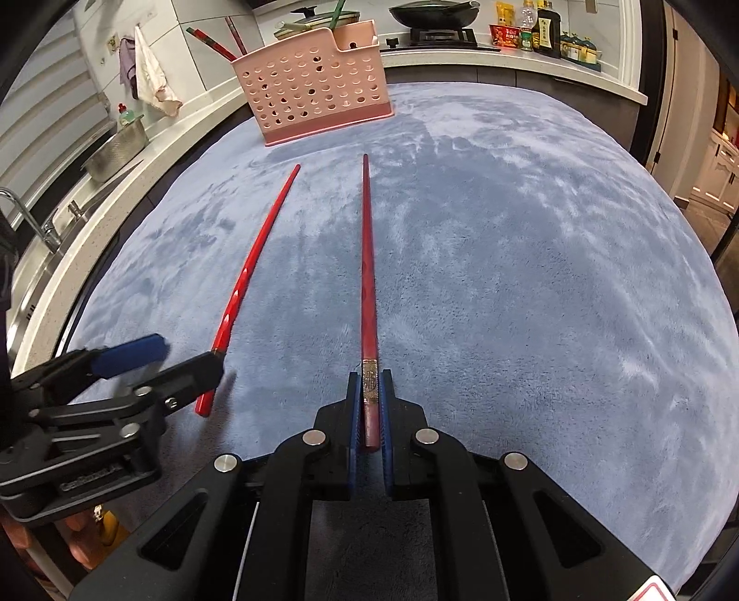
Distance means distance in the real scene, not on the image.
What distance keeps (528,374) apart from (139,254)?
372mm

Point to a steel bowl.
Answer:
(115, 148)

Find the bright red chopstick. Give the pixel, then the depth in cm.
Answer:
[244,277], 17.6 cm

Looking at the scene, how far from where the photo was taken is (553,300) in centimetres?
12.6

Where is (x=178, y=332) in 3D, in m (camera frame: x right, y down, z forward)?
(-0.135, 0.015, 0.168)

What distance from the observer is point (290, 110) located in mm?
293

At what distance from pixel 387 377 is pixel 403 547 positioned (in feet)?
0.235

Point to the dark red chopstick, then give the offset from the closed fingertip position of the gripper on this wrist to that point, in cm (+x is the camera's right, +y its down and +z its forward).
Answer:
(368, 258), offset (-0.3, -6.7, 3.6)

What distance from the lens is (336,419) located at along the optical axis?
0.287ft

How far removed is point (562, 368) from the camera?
4.20 inches

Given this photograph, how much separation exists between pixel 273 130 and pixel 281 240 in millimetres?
241

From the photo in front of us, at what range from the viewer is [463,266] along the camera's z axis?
15.0cm

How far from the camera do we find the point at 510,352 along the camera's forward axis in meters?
0.118

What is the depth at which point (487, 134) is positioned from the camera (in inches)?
8.98

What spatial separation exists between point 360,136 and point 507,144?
0.157 metres

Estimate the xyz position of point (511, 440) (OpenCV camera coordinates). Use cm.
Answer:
(5.6, 5.2, 9.7)

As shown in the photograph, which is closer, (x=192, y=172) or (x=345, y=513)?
(x=345, y=513)

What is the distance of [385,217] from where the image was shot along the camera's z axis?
18.4 centimetres

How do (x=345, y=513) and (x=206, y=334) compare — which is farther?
(x=206, y=334)

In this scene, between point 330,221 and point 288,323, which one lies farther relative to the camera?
point 330,221

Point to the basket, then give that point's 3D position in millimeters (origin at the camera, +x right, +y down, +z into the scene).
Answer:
[314, 88], at (-70, -273, 268)
